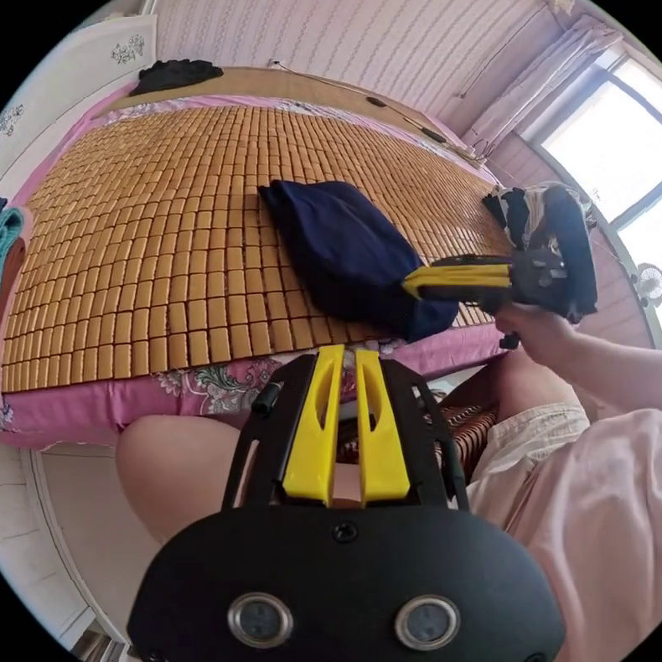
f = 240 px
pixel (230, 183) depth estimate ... 0.304 meters
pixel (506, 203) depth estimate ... 0.541 meters
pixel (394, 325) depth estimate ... 0.256 meters
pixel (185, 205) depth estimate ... 0.262 meters
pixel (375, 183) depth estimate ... 0.435 meters
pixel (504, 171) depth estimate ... 1.183 meters
